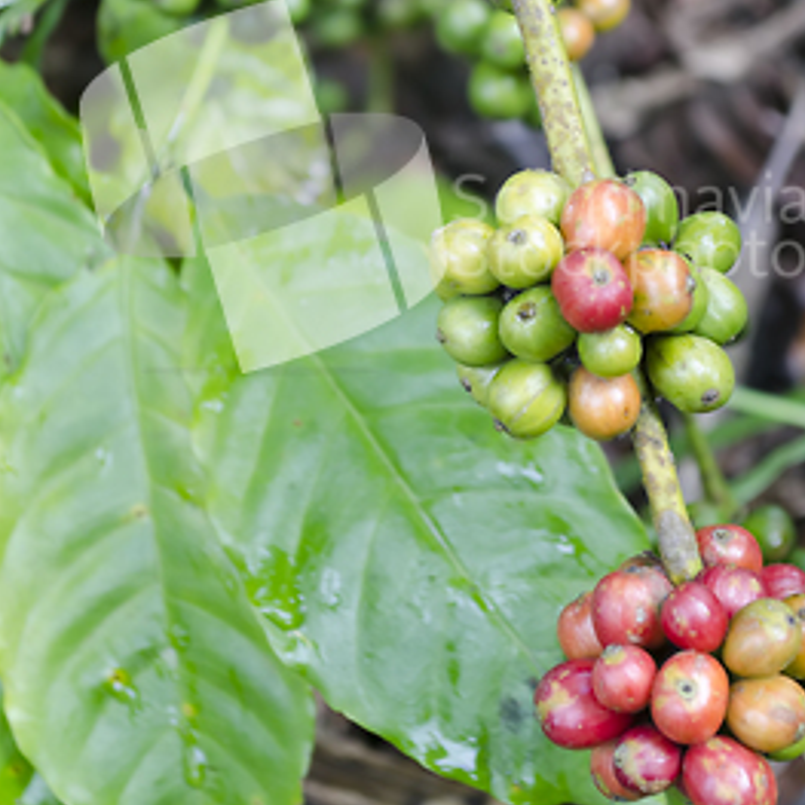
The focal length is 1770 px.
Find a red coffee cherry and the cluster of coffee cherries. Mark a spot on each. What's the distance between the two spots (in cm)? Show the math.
Red coffee cherry: pixel (573, 708), depth ≈ 25.7 cm
Cluster of coffee cherries: pixel (702, 677), depth ≈ 24.8 cm
Offset in the image plane ≈ 1.9 cm
Depth offset = 25.7 − 24.8 = 0.9 cm
Distance = √(offset in the image plane² + depth offset²) = √(1.9² + 0.9²) = 2.1 cm
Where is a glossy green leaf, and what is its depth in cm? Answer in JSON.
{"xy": [133, 601], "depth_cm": 34.2}
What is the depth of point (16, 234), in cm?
37.0
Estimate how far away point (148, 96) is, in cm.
40.2
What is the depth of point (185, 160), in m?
0.390
